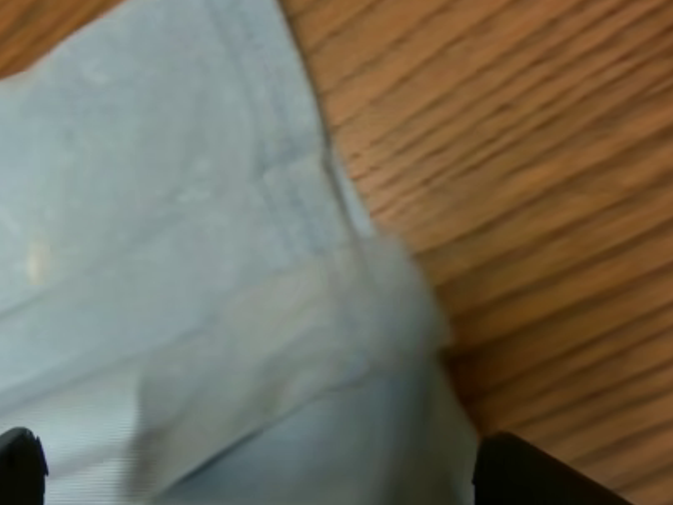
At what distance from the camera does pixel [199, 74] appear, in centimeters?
It's 14.9 centimeters away.

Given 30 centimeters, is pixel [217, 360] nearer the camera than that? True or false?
True.

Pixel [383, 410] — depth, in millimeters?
Close to 138 millimeters.

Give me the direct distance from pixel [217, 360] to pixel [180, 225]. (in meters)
~0.039 meters

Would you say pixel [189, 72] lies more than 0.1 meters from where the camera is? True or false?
True.

